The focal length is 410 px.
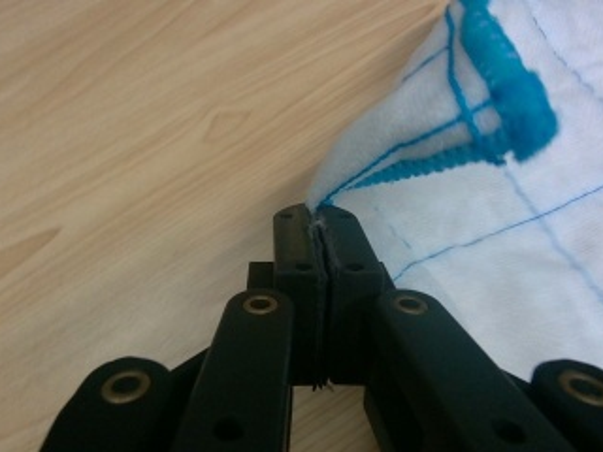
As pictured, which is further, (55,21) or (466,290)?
(55,21)

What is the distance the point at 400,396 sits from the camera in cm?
6.9

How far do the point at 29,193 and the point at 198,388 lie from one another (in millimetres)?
142

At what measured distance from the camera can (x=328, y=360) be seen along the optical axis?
83 mm

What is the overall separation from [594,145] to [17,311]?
0.662 feet

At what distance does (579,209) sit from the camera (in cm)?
13.5

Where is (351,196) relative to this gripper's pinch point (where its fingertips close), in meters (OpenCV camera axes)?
(0.014, -0.017, 0.019)

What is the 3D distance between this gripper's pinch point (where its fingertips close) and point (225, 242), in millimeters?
38

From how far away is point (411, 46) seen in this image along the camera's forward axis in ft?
0.553

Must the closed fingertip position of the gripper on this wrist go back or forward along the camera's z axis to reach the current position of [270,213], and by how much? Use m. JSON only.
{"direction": "forward", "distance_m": 0.029}

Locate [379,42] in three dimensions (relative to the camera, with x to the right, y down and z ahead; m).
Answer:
(0.032, -0.076, 0.171)

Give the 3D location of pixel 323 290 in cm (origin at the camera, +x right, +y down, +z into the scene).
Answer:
(0.4, 1.3, 8.3)

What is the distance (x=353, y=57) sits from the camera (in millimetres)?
169

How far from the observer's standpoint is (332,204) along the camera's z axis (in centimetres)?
13.2

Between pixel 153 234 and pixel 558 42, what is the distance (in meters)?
0.165

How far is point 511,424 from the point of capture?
0.051 meters

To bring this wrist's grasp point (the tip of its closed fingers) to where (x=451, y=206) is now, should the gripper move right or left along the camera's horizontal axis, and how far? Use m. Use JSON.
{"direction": "right", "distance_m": 0.043}

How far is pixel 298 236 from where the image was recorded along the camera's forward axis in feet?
0.311

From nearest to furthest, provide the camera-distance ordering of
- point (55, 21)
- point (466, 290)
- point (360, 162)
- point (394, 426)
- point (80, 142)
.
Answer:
point (394, 426)
point (466, 290)
point (360, 162)
point (80, 142)
point (55, 21)

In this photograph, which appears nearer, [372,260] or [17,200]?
[372,260]

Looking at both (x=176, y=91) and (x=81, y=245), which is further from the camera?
(x=176, y=91)

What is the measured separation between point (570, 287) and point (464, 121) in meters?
0.059

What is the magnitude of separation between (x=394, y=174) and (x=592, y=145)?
65 millimetres

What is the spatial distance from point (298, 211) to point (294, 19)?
11.0cm

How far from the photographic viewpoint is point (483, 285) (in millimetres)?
111

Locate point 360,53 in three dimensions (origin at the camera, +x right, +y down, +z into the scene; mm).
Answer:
(24, -71, 169)

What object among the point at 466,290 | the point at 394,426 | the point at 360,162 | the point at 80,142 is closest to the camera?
the point at 394,426
